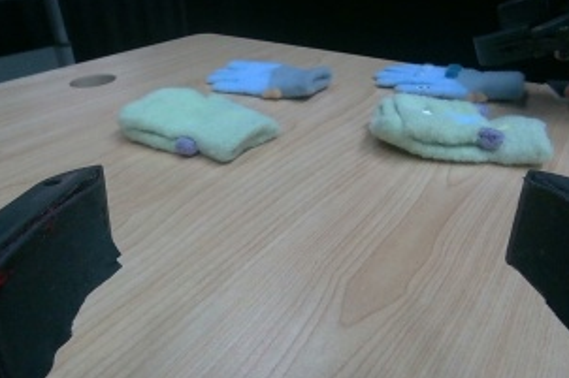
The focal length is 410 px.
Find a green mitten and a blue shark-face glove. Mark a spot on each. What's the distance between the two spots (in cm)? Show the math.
Green mitten: pixel (187, 123), depth ~ 29.6 cm
Blue shark-face glove: pixel (260, 79), depth ~ 40.7 cm
Offset across the image ~ 7.5 cm
Depth offset = 40.7 - 29.6 = 11.1 cm
Straight-line distance = sqrt(offset across the image**2 + depth offset**2) = sqrt(7.5**2 + 11.1**2) = 13.4 cm
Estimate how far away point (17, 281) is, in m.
0.063
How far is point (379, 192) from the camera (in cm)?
24.3
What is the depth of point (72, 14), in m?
1.741
